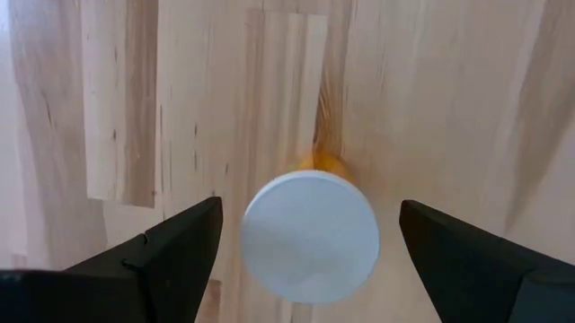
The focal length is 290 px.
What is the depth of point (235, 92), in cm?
15.3
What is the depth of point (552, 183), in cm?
14.3
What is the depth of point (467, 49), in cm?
13.6
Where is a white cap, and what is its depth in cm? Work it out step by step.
Location: (309, 235)
Opposite edges: (268, 183), (356, 289)
Span in the image = √((356 - 268)² + (289 - 183)²) = 138 px
True span ≈ 4.5 cm
Distance = focal length × true span / span in the image = 290 × 4.5 / 138 = 9.5 cm
